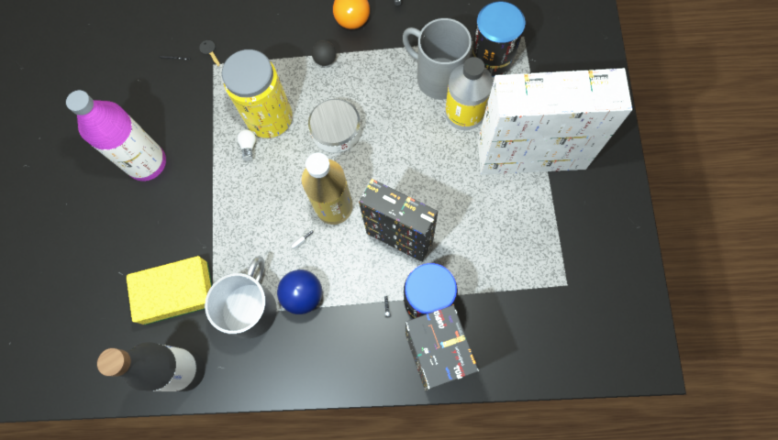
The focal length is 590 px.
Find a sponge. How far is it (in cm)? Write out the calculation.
Pixel: (169, 291)
Opposite edges: (130, 301), (210, 280)
Apparent span = √((210 - 130)² + (301 - 280)²) = 83 px
True span ≈ 11.8 cm
Depth = focal length × true span / apparent span = 590 × 11.8 / 83 = 83.9 cm
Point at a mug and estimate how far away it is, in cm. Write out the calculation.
Pixel: (241, 303)
Opposite edges: (205, 310), (271, 292)
Apparent span = √((271 - 205)² + (310 - 292)²) = 68 px
True span ≈ 9.5 cm
Depth = focal length × true span / apparent span = 590 × 9.5 / 68 = 82.4 cm
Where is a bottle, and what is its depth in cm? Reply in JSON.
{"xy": [468, 94], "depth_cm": 87.5}
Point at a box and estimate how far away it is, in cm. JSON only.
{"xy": [398, 220], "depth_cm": 76.8}
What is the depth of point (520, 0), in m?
1.048
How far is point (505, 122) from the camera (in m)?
0.771
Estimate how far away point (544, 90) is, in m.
0.764
